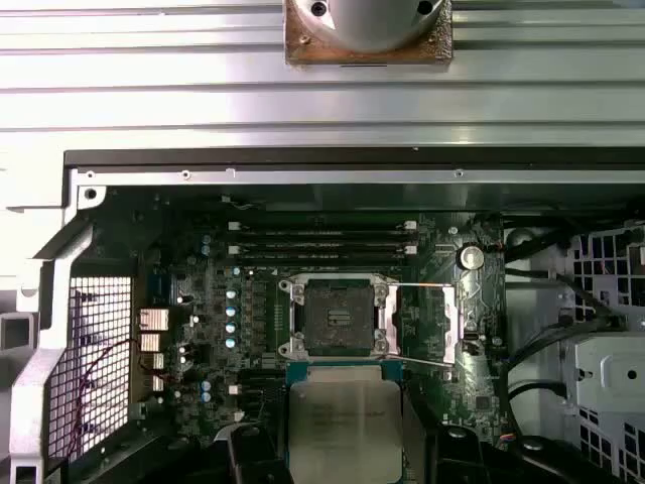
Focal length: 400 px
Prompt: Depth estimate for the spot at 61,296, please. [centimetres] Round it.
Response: About 22 cm.

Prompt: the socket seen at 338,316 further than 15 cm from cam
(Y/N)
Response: Y.

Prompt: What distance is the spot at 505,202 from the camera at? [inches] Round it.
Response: I'd say 12 in.

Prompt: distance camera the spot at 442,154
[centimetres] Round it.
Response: Depth: 20 cm.

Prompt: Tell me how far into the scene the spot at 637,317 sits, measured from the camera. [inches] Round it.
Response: I'd estimate 11 in.

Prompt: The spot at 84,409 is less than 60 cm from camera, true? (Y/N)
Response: Y.

